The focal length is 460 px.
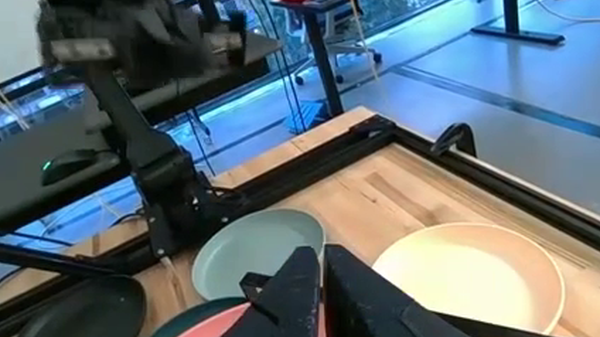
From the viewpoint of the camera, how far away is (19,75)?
9.097 feet

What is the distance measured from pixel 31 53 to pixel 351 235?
287.1cm

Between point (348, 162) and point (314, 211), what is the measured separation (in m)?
0.131

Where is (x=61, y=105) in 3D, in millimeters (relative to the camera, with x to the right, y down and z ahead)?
(-1573, -415, 2957)

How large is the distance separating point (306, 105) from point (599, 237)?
289.3 cm

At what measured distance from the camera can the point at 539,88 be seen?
8.836 feet

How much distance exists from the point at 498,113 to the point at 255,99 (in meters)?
1.890

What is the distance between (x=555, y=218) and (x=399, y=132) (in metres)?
0.310

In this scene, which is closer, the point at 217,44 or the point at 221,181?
the point at 217,44

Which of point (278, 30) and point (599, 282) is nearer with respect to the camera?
point (599, 282)

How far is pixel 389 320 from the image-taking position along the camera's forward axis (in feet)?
0.223

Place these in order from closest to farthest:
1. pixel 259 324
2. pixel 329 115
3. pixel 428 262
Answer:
pixel 259 324, pixel 428 262, pixel 329 115

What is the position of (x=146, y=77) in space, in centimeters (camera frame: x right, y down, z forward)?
(-12.2, -7.2, 36.2)

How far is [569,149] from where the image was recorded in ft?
7.015

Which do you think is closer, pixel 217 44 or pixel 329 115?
pixel 217 44

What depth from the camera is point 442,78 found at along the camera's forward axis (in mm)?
3214

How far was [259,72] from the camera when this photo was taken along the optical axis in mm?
1029

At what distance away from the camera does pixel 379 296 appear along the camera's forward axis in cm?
7.6

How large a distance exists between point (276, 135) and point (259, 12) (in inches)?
44.30

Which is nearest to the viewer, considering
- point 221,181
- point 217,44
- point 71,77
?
point 71,77

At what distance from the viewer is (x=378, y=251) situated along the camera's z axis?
1.871 feet

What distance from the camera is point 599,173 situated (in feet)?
6.396

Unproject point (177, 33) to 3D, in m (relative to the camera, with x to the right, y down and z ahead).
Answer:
(-0.093, -0.102, 0.346)
